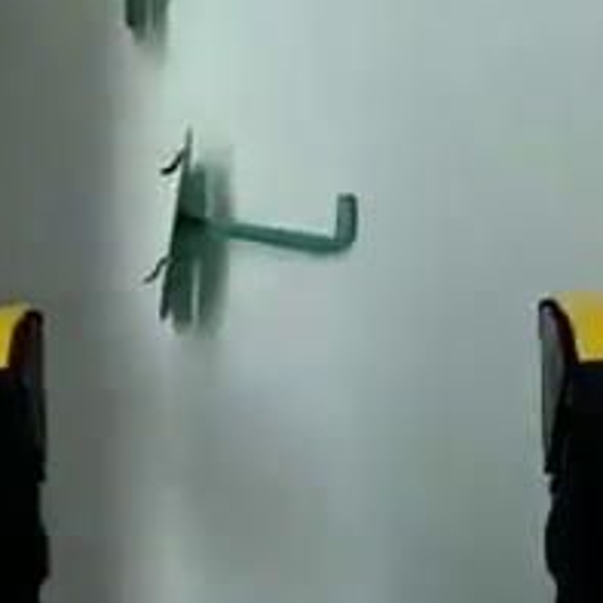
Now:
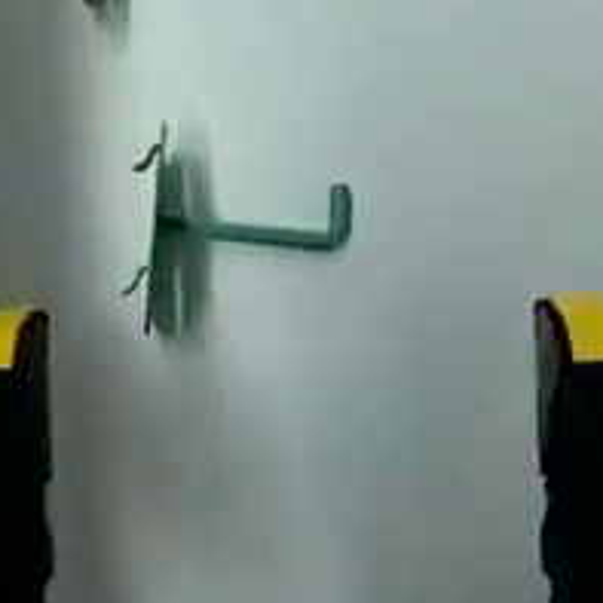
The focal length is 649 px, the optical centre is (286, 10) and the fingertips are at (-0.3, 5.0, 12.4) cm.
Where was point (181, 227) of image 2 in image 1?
[201, 225]
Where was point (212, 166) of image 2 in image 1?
[234, 173]
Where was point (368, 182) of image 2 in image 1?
[378, 193]
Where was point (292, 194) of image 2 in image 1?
[309, 204]
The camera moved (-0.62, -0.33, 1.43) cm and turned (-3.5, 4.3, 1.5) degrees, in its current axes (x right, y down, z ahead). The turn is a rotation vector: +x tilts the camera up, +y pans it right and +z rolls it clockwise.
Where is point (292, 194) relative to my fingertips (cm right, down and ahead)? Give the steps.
Same point in image 1: (309, 204)
Lens distortion: small
Corrected for the turn = (309, 204) rotated by (3.5, -4.3, -1.5) degrees = (265, 161)
Disparity in y = 161 - 194 = -33 px
Pixels from centre = 161 - 10 = 151 px
Depth = (focal length · move down - pixels from centre · move ahead) / disparity = (649 · (-0.33) - 151 · 1.43) / (-33) = (-214.17 - 215.93) / (-33) = -430.1 / (-33) = 13.0 cm
Right of the camera = (x - centre x) · depth / focal length = (292 - 286) · 13.0 / 649 = 0.1 cm
Down from the camera = (y - centre y) · depth / focal length = (194 - 10) · 13.0 / 649 = 3.7 cm
Offset = (right, down, depth) - fingertips = (0.1, 3.7, 13.0) - (-0.3, 5.0, 12.4) = (0.4, -1.3, 0.6) cm
Between the fingers? maybe
